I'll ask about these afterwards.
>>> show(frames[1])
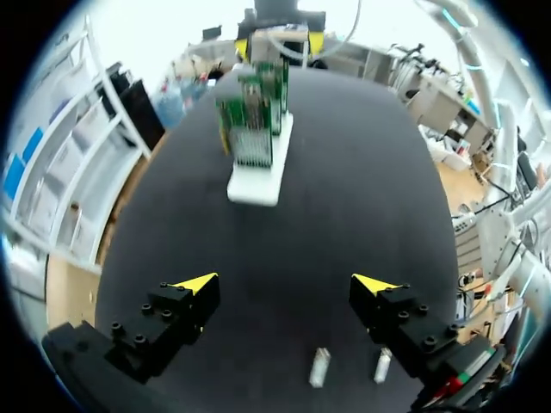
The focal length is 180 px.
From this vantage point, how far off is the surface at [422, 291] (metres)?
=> 0.205
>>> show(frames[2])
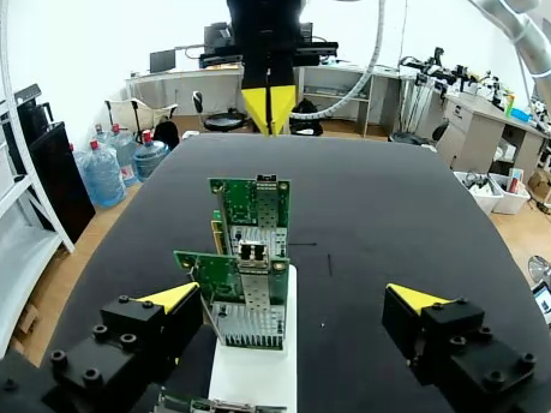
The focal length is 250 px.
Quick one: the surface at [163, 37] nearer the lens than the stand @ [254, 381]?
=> No.
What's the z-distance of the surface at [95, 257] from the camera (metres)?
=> 0.307
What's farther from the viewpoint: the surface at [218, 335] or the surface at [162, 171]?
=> surface at [162, 171]
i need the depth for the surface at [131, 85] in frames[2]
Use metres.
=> 2.229
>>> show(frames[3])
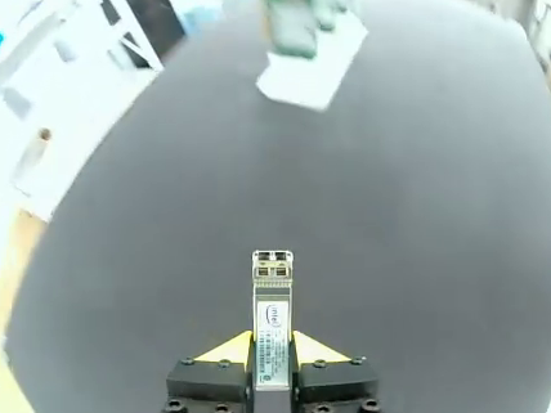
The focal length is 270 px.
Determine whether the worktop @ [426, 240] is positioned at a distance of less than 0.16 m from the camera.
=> No.
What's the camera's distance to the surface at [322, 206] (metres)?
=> 0.240
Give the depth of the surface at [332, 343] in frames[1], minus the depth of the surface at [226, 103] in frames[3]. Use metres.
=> -0.141
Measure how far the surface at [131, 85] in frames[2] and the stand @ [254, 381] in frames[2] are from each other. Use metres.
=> 2.970
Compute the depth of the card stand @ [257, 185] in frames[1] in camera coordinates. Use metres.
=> 0.282
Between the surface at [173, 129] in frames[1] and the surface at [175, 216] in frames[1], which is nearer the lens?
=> surface at [175, 216] in frames[1]
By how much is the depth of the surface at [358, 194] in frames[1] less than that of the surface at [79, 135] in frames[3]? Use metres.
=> 1.029
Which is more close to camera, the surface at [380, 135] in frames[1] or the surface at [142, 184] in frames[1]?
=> surface at [142, 184] in frames[1]
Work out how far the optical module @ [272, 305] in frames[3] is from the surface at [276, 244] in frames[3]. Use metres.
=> 0.131
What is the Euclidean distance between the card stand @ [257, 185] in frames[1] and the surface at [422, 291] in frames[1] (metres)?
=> 0.322
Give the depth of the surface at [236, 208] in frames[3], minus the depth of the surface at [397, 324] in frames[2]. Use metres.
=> 0.167
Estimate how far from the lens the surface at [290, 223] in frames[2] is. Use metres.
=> 0.378
